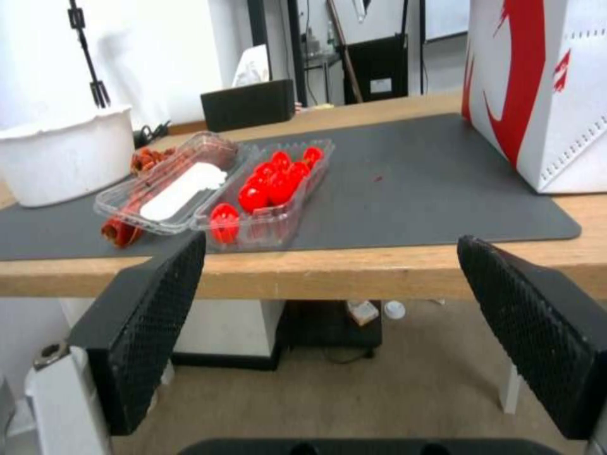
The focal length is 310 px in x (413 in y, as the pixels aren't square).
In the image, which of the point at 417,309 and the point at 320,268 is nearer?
the point at 320,268

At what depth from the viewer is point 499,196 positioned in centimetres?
27.8

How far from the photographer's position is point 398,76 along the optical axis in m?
2.576

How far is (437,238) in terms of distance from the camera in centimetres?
24.1

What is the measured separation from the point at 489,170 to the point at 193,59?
817 millimetres

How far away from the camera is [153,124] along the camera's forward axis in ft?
3.179

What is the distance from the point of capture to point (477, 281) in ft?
0.359

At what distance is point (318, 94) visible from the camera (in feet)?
6.143

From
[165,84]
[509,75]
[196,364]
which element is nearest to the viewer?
[509,75]

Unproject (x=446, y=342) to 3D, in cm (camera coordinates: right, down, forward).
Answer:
(55.6, 33.8, 120.7)

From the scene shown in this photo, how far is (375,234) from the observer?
26.4cm

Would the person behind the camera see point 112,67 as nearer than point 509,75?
No

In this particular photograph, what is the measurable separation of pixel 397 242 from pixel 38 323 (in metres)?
1.532

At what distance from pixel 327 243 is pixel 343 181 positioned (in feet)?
0.424

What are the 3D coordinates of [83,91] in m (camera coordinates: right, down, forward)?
(-0.727, -0.334, 0.991)

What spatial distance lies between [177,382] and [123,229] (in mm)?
1089

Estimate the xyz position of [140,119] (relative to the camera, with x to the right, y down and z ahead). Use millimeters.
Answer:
(-528, -262, 975)

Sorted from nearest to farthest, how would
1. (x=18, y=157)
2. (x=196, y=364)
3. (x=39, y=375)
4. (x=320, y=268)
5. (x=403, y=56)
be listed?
(x=39, y=375)
(x=320, y=268)
(x=18, y=157)
(x=196, y=364)
(x=403, y=56)

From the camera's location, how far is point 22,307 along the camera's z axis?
45.46 inches

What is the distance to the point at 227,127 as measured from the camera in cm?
81.4

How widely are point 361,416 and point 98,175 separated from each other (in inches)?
36.15

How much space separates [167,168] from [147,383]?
14.30 inches
